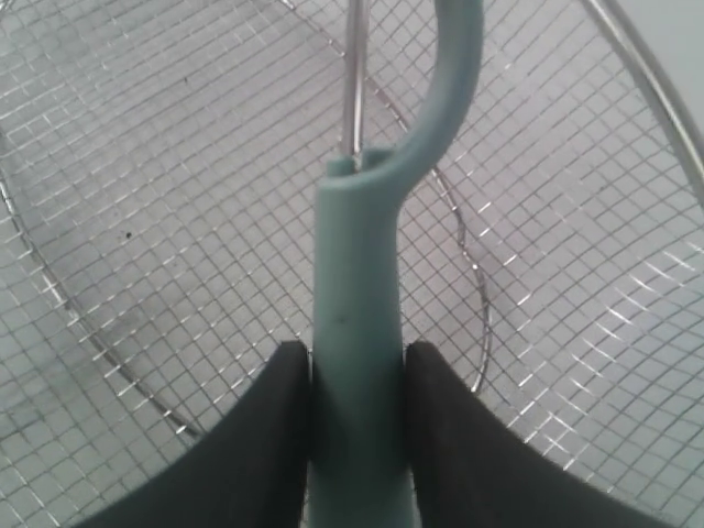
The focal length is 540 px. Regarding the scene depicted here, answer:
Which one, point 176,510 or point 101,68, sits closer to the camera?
point 176,510

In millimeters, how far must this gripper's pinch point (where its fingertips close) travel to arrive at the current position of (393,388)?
19

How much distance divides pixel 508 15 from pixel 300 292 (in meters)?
0.12

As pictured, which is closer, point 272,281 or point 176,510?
point 176,510

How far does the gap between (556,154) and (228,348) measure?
5.11 inches

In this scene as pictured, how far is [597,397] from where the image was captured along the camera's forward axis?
19.2cm

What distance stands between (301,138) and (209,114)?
1.32 inches

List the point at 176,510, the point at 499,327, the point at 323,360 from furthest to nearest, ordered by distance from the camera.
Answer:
1. the point at 499,327
2. the point at 323,360
3. the point at 176,510

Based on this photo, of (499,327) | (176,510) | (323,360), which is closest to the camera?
(176,510)

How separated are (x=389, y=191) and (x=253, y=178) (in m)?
0.10

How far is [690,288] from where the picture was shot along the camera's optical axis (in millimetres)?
207

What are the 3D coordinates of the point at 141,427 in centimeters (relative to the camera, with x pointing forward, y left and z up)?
(16.5, 6.3, -5.6)

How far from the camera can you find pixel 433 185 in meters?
0.20

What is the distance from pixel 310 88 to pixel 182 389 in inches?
4.53

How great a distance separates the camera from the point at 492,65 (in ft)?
0.63

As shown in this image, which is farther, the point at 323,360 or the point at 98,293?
the point at 98,293

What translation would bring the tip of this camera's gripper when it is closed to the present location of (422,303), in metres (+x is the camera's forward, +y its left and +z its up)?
(0.068, -0.023, 0.012)

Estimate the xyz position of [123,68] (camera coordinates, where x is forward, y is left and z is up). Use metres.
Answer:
(0.193, 0.080, 0.061)

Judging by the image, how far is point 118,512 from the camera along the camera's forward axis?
0.211ft

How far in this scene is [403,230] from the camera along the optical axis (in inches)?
7.63

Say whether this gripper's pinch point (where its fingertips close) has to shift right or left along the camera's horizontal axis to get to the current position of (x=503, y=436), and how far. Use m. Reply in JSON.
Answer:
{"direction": "right", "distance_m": 0.021}

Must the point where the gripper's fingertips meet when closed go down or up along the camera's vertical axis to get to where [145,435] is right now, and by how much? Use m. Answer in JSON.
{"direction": "down", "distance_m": 0.025}

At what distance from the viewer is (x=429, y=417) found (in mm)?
89

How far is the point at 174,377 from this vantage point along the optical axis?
6.64 inches

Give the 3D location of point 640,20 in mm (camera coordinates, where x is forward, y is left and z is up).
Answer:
(244, -129, 98)

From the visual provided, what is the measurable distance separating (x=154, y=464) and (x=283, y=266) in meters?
0.07

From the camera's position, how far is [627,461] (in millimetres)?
189
